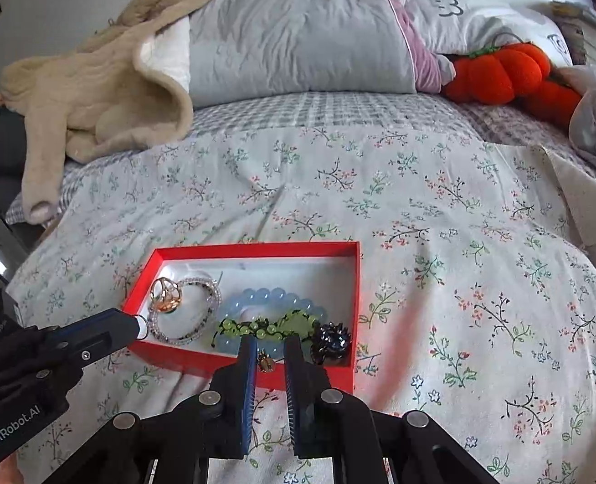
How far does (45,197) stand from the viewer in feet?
1.881

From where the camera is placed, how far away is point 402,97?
562 mm

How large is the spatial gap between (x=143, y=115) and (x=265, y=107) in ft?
1.220

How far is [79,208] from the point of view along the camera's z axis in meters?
0.523

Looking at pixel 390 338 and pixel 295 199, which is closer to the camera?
pixel 390 338

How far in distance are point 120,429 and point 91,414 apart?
0.209 meters

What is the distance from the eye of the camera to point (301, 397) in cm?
7.5

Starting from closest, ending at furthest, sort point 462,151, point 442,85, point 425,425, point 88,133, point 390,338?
point 425,425 < point 390,338 < point 462,151 < point 442,85 < point 88,133

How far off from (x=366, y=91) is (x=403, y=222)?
493mm

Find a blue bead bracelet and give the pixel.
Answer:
[275,299]

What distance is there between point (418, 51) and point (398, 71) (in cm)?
8.0

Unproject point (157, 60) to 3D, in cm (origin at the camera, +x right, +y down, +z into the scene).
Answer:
(-34.3, -48.5, 54.9)

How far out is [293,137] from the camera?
0.411 metres

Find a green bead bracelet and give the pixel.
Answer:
(275, 326)

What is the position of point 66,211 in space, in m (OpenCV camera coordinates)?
(-0.586, -0.099, 0.535)

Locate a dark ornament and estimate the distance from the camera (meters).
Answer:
(332, 340), 0.138 meters

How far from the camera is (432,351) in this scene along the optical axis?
17.5 cm

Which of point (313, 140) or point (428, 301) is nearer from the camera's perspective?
point (428, 301)

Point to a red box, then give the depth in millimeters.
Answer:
(253, 250), 211 millimeters

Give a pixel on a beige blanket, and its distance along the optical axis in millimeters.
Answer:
(98, 96), 694 millimeters

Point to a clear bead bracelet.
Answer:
[207, 320]

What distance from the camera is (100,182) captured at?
0.518 m

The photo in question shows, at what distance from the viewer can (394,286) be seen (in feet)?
0.742
